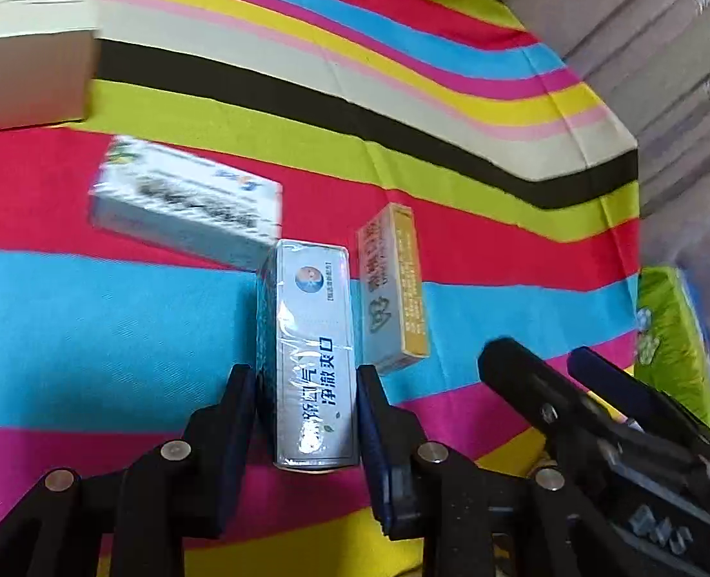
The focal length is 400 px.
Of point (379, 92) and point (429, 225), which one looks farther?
point (379, 92)

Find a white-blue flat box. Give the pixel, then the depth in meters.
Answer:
[186,203], 0.129 meters

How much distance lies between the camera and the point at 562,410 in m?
0.10

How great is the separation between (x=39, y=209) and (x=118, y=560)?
13.3 centimetres

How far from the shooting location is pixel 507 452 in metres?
0.21

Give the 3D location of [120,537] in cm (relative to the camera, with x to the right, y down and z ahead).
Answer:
(-3.6, 4.2, 4.7)

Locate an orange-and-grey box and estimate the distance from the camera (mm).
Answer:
(393,296), 168 mm

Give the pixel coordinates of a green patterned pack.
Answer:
(676,335)

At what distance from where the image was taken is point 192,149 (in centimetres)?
17.2

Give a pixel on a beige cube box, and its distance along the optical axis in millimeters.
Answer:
(41, 45), 92 millimeters

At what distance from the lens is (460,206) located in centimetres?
30.4

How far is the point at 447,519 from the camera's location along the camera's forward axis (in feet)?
0.20

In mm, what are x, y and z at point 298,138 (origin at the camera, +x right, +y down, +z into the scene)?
(-32, -89, 222)

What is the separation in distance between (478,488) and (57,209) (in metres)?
0.16

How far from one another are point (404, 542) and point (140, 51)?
0.29m

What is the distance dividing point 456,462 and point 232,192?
121 millimetres

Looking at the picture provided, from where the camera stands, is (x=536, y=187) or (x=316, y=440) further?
(x=536, y=187)

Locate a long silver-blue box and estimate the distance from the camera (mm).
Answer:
(312, 342), 109 mm

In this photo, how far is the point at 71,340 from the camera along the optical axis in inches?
4.21

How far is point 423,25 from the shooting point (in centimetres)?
46.8

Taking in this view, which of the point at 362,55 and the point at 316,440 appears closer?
the point at 316,440

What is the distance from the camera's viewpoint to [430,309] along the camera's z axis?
0.733ft
